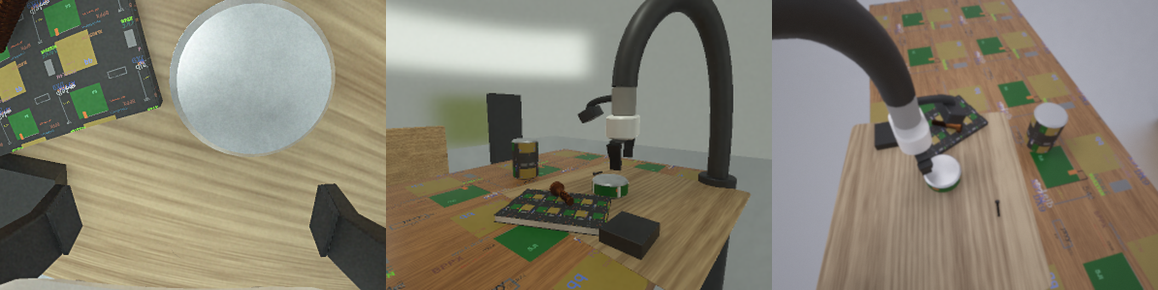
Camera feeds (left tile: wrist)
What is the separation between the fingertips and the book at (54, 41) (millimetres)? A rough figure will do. 123
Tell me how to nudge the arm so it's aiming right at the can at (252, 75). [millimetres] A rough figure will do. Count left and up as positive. -27, 39
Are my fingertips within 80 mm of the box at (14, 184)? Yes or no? No.
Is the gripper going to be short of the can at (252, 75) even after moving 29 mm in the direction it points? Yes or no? Yes.
